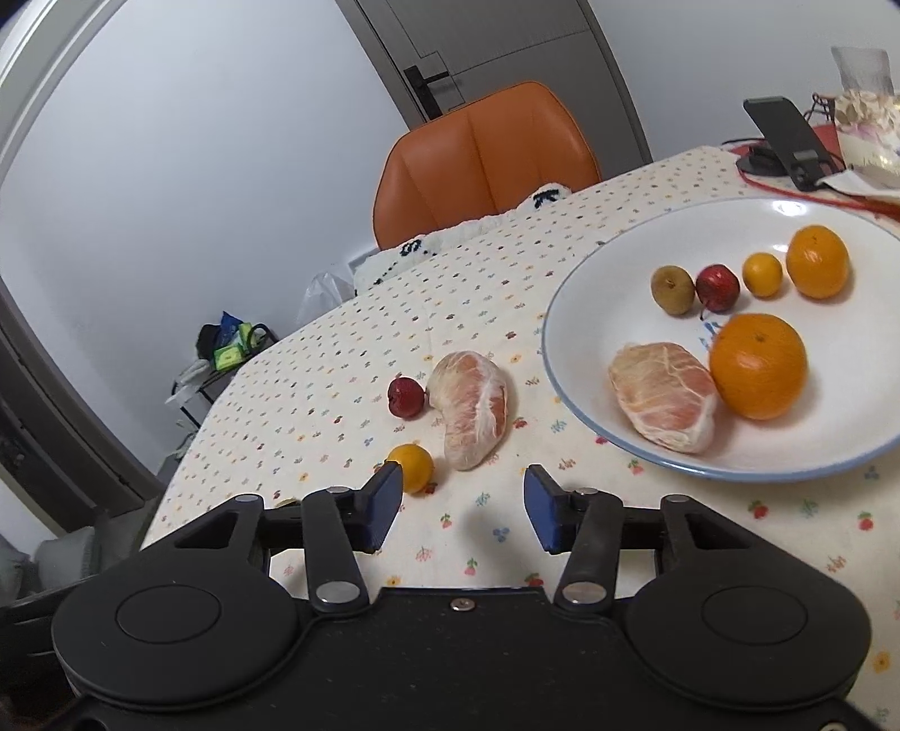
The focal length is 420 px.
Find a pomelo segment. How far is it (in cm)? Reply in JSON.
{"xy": [471, 416], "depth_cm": 21.3}
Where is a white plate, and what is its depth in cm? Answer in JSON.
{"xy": [580, 281], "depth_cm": 22.5}
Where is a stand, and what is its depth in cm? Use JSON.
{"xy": [764, 163], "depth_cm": 30.5}
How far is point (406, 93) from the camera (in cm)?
133.8
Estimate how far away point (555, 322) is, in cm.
20.4
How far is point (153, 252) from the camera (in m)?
1.561
